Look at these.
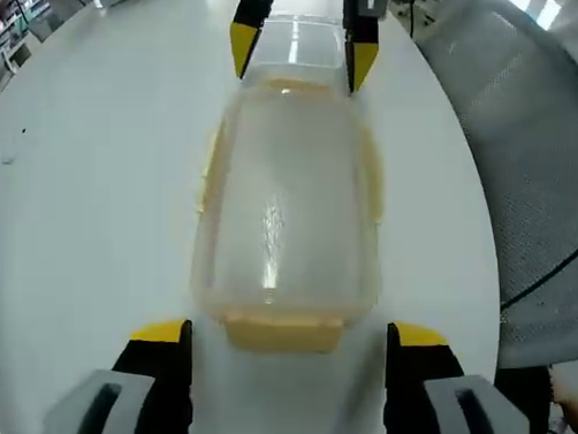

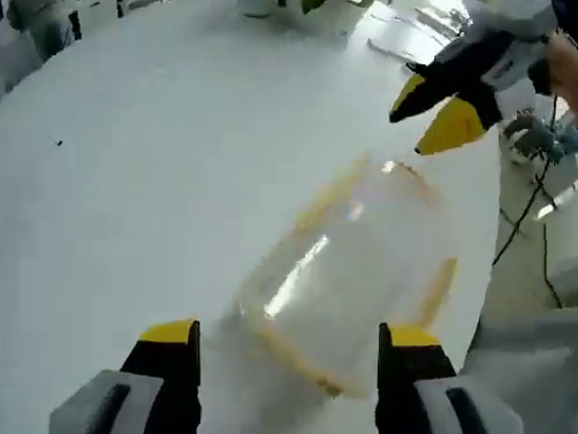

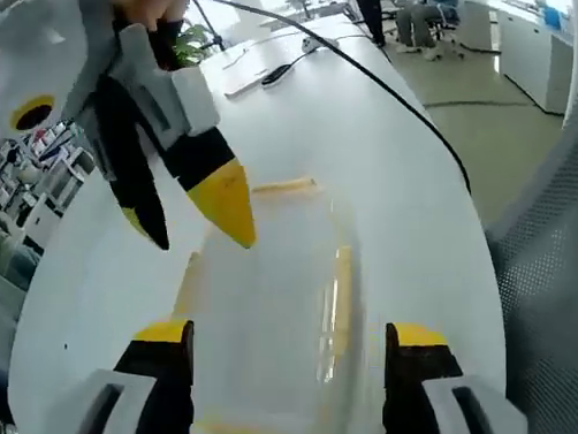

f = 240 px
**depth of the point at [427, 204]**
Around 22.0cm.

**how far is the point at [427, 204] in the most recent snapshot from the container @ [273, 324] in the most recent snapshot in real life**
19.0cm or so.

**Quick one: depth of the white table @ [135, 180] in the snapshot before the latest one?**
22.9cm from the camera.

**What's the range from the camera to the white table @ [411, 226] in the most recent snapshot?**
It's roughly 21.4cm from the lens.

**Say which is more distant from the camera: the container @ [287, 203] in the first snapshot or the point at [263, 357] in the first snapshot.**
The container @ [287, 203] in the first snapshot is more distant.

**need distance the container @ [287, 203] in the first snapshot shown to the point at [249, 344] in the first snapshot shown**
~9.1cm

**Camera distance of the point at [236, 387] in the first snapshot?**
Approximately 11.7cm.

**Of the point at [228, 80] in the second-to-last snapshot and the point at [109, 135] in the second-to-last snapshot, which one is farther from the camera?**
The point at [228, 80] in the second-to-last snapshot, I'd say.

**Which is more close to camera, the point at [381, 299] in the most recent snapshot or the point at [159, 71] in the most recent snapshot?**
That would be the point at [159, 71] in the most recent snapshot.

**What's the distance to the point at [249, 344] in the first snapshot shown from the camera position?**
Close to 10.7cm.

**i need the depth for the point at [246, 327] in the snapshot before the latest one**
Looks like 18.4cm.

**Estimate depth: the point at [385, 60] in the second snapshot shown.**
Depth: 43.5cm.

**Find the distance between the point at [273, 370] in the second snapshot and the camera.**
Around 17.0cm.

